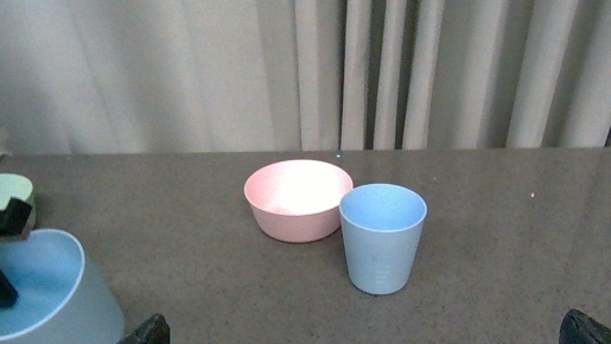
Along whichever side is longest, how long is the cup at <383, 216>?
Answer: Approx. 10.3 cm
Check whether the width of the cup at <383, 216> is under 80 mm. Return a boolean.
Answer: True
